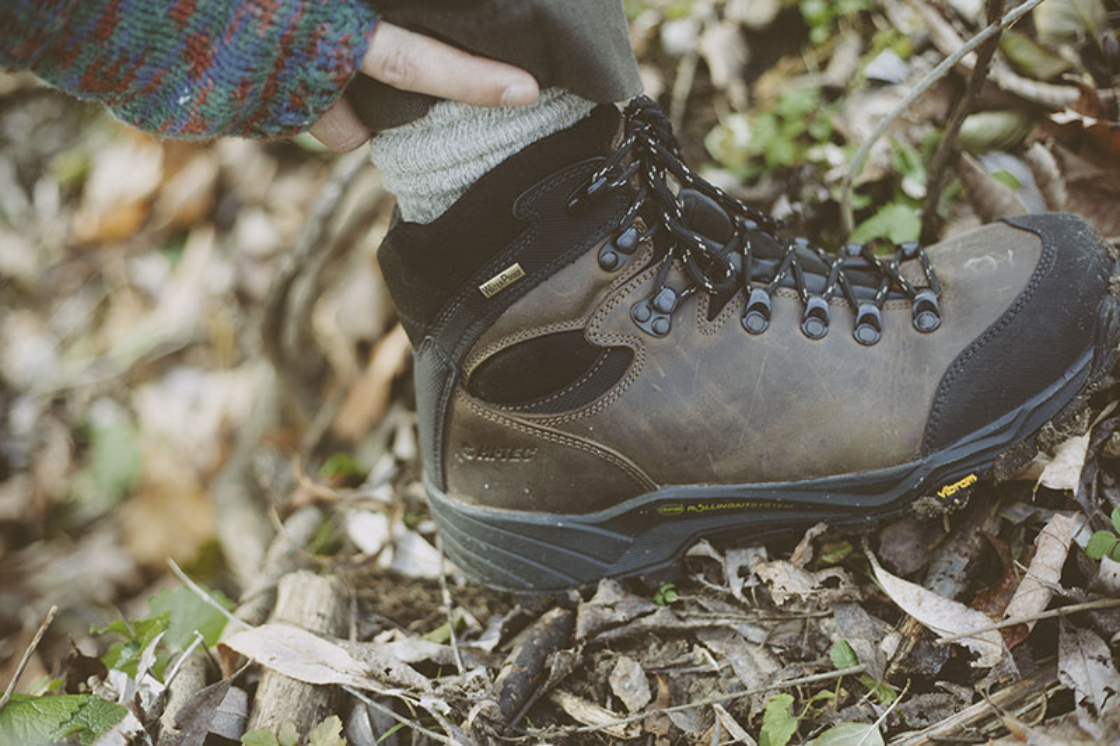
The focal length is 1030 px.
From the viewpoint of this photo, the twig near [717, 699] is 0.40 m away.
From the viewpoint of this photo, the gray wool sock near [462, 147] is 0.38 m away.
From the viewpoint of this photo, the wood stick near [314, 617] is 0.46 m away.
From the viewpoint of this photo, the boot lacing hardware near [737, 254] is 0.42 m away.
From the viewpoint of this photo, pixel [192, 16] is 0.33 m away.
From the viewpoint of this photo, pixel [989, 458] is 0.40 m away.
